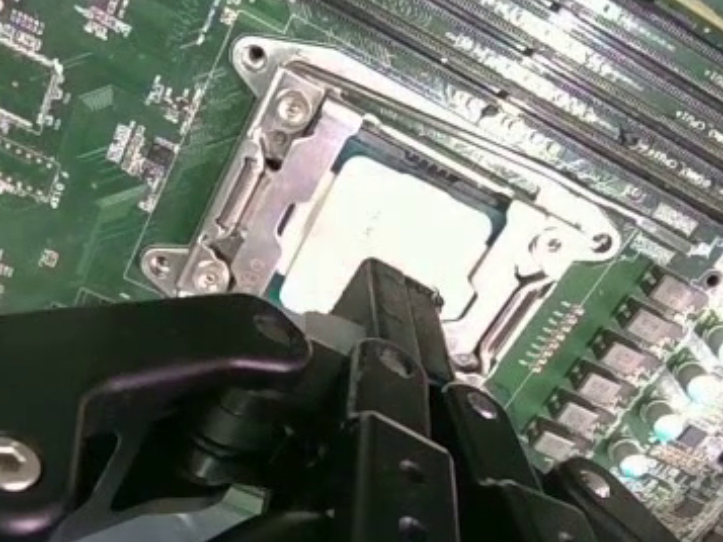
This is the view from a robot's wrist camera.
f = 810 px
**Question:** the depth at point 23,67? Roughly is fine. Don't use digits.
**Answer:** Eighteen centimetres

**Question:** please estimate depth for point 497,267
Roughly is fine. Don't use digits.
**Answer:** Twenty centimetres

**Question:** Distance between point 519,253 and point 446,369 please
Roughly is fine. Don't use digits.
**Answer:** Six centimetres

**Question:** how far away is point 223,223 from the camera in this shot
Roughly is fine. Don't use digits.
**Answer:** Nineteen centimetres

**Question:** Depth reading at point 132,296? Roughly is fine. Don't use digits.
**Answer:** Twenty-one centimetres

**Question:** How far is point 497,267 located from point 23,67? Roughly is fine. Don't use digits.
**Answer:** Twelve centimetres

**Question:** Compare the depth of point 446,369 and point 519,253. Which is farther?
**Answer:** Point 519,253

